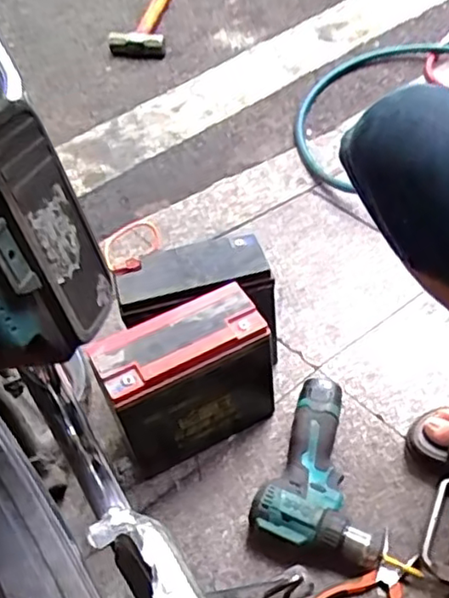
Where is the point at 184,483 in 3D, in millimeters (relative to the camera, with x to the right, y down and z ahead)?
(-47, 215, 727)

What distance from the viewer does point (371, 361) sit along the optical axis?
83.4 centimetres

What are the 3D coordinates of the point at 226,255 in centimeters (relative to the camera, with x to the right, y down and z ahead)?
(0.3, -4.8, 73.4)

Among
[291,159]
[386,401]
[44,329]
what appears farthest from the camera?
[291,159]

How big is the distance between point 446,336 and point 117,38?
1.035 meters

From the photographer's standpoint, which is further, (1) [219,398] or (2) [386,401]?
(2) [386,401]

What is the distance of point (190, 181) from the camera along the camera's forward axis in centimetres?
118.8

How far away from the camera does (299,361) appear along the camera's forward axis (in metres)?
0.835

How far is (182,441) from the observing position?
71.6 cm

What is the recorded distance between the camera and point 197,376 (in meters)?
0.659

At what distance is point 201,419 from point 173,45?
1028 millimetres

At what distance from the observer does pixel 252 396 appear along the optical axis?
0.738m

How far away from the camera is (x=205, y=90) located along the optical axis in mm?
1343

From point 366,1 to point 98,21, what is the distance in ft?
2.018

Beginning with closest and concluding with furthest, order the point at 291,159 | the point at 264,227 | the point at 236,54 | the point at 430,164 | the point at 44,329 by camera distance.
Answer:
1. the point at 44,329
2. the point at 430,164
3. the point at 264,227
4. the point at 291,159
5. the point at 236,54

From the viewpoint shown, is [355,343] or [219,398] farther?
[355,343]

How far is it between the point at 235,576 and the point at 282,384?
25.7 centimetres

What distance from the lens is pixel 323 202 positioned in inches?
43.66

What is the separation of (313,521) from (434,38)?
1.220 m

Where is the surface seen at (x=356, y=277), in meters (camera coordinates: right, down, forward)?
(0.202, -0.032, 0.965)

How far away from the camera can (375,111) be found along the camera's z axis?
53.5cm

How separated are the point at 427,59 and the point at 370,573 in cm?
114.2

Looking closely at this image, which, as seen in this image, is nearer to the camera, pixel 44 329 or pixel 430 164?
pixel 44 329
